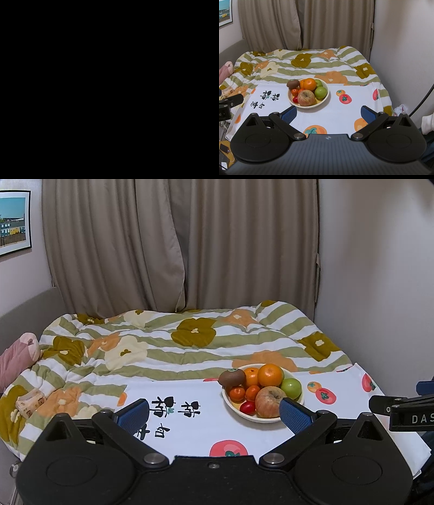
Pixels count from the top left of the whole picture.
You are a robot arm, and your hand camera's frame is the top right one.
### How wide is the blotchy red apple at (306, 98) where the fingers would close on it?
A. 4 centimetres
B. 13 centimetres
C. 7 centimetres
C. 7 centimetres

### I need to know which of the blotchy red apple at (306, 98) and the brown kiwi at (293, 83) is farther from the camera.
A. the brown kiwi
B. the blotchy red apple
A. the brown kiwi

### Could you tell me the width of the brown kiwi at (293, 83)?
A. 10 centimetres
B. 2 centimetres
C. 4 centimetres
C. 4 centimetres

